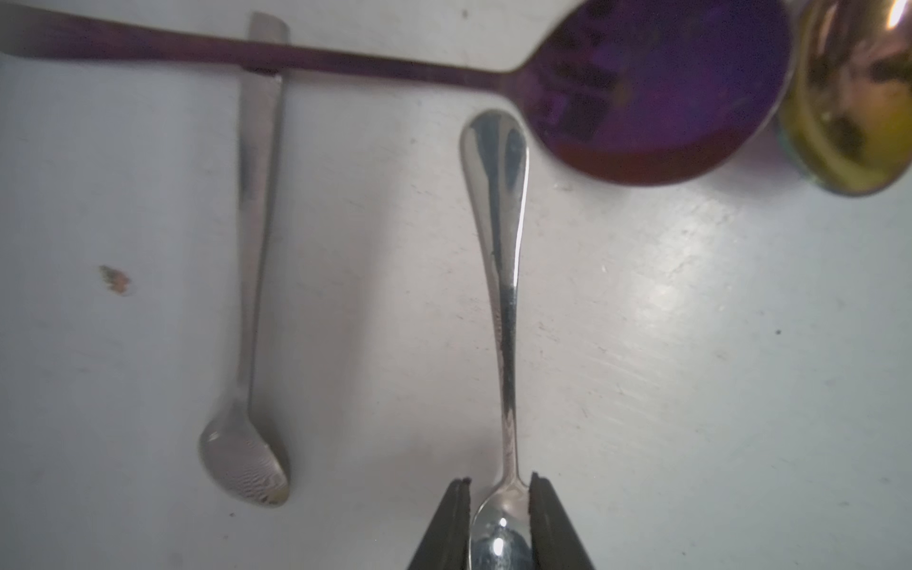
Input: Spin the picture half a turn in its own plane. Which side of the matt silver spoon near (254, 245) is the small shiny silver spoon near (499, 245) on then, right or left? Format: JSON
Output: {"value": "left"}
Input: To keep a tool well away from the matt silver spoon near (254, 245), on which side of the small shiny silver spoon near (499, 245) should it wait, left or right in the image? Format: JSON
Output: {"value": "right"}
